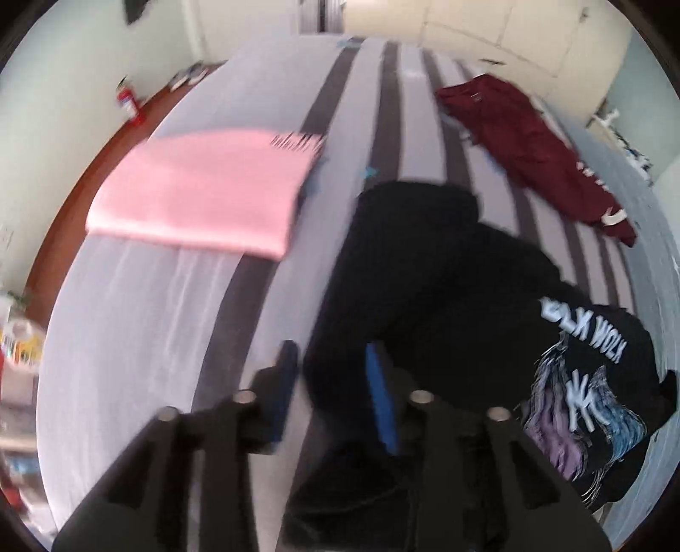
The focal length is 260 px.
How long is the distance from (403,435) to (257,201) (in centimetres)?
25.0

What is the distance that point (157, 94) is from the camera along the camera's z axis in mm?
1250

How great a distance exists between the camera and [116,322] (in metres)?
0.220

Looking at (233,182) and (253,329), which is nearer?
(253,329)

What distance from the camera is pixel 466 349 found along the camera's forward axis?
0.202m

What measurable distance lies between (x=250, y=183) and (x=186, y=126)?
25.3cm

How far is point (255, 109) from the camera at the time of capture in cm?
36.7

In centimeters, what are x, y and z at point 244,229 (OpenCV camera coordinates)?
(-8.8, -4.7, 24.5)

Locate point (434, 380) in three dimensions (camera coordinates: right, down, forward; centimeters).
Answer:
(8.3, 8.5, 19.3)

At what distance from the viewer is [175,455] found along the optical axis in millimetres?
51

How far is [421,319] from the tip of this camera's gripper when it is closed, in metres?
0.113

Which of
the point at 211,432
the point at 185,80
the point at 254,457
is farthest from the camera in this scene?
the point at 185,80

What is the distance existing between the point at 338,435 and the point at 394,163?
0.310 meters

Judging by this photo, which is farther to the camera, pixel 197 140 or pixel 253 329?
pixel 197 140

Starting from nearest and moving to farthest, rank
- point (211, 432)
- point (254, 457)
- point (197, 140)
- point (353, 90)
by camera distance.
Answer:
1. point (211, 432)
2. point (254, 457)
3. point (197, 140)
4. point (353, 90)

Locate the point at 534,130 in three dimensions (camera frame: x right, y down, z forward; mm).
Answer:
(340, -250, 294)

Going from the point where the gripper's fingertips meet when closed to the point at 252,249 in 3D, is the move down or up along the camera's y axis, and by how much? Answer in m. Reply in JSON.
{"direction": "up", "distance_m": 0.062}

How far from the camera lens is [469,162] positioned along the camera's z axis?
1.056ft

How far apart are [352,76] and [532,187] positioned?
0.402 meters

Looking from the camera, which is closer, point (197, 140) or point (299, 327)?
point (299, 327)

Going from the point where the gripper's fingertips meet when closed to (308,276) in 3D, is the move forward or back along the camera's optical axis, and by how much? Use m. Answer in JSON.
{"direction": "forward", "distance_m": 0.114}

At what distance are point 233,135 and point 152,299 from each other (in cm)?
23.8

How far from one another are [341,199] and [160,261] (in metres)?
0.219

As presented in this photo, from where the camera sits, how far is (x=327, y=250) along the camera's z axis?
0.839 feet

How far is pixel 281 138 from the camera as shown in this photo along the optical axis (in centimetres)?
30.3

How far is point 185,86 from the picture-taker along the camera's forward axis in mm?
1307

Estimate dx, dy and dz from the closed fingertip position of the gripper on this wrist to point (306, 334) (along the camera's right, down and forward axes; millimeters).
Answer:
(-24, 15, 92)
